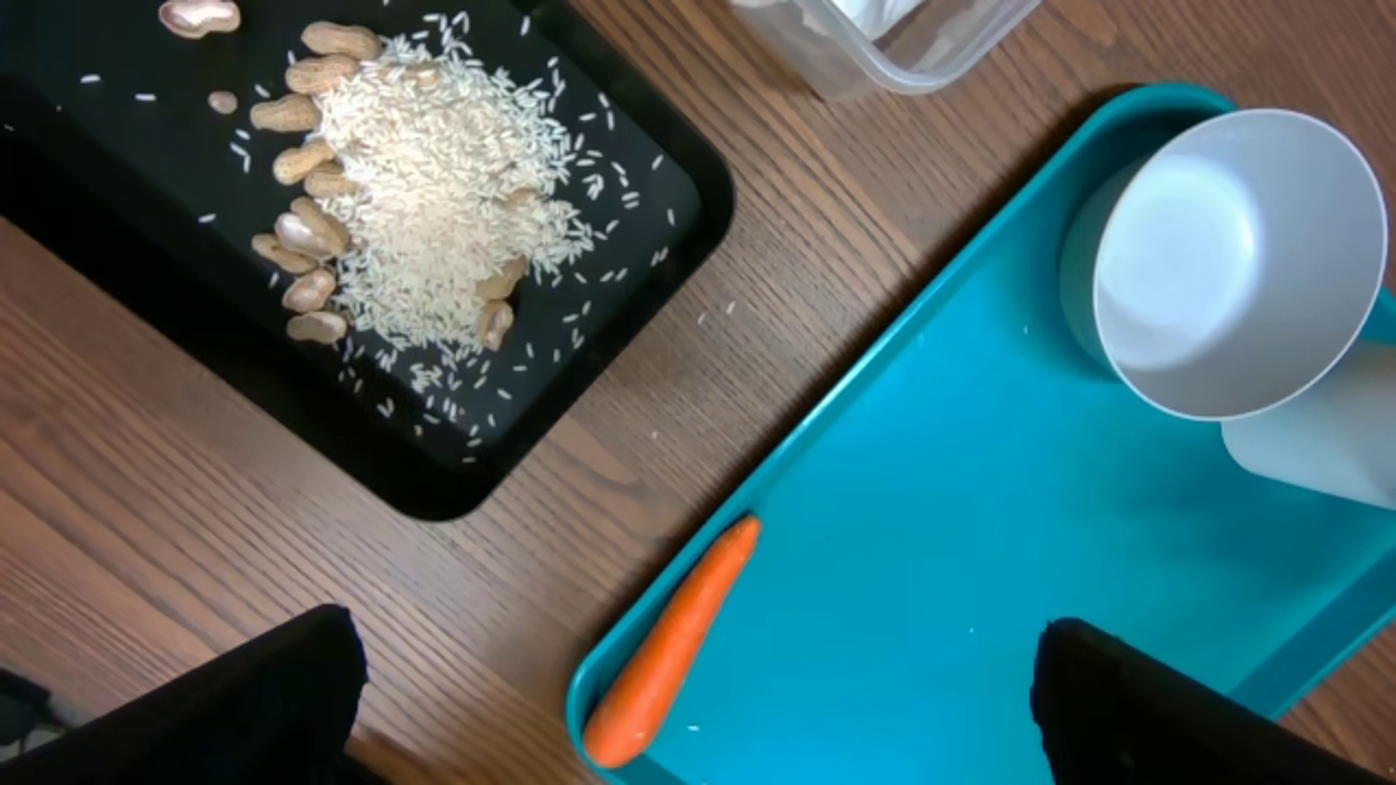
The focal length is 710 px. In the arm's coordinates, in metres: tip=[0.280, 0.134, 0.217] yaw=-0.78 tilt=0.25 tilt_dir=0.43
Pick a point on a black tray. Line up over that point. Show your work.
Black tray: at (118, 162)
Where the gripper would land: (651, 359)
Gap right in the image ~ -0.210 m
Gap up in the image ~ 0.080 m
Image right, in the arm's axes = (cos(yaw), sin(yaw)) = (cos(-0.78), sin(-0.78)) = (0.711, -0.703)
Image up, in the arm's axes = (-sin(yaw), cos(yaw)) = (0.703, 0.711)
Move = gap right * image right + gap up * image up = -0.210 * (0.711, -0.703) + 0.080 * (0.703, 0.711) = (-0.093, 0.205) m
Goal = tip + move = (0.280, 0.134) + (-0.093, 0.205) = (0.187, 0.339) m
Distance to move = sqrt((-0.093)**2 + 0.205**2) = 0.225 m
Lined up to begin with (within 0.02 m)? 0.225 >= 0.02, so no
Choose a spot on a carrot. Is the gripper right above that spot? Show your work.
Carrot: at (627, 718)
Where the gripper would land: (651, 359)
Gap right in the image ~ -0.012 m
Gap up in the image ~ -0.160 m
Image right, in the arm's axes = (cos(yaw), sin(yaw)) = (cos(-0.78), sin(-0.78)) = (0.711, -0.703)
Image up, in the arm's axes = (-sin(yaw), cos(yaw)) = (0.703, 0.711)
Move = gap right * image right + gap up * image up = -0.012 * (0.711, -0.703) + (-0.160) * (0.703, 0.711) = (-0.121, -0.105) m
Goal = tip + move = (0.280, 0.134) + (-0.121, -0.105) = (0.159, 0.029) m
Distance to move = sqrt((-0.121)**2 + (-0.105)**2) = 0.160 m
Lined up (within 0.02 m)? 0.160 >= 0.02, so no
